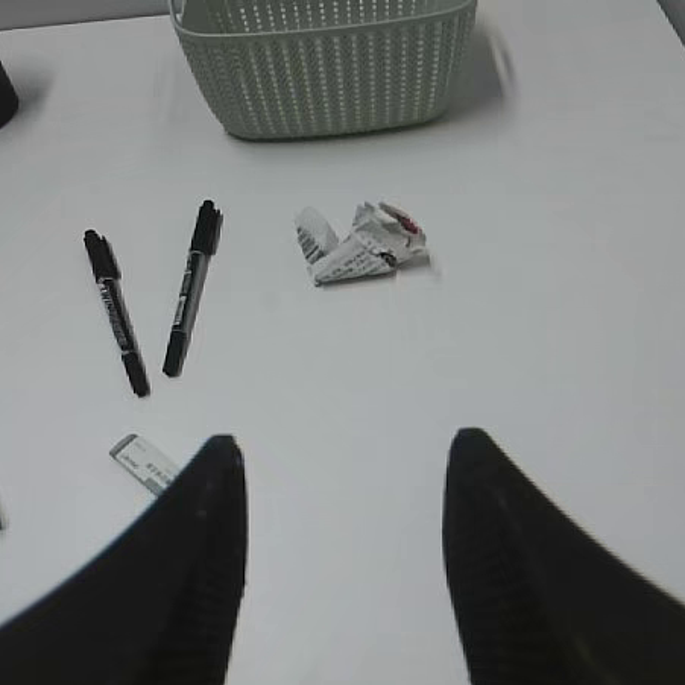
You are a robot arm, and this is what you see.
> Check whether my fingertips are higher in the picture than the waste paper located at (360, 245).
No.
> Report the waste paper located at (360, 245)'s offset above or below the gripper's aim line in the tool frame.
59 mm down.
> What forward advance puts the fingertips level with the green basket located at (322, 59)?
403 mm.
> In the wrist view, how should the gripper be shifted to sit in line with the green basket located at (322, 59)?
9 mm to the left, 37 mm up.
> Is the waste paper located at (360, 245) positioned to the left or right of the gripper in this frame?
Right.
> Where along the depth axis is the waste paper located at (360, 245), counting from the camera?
438 mm.
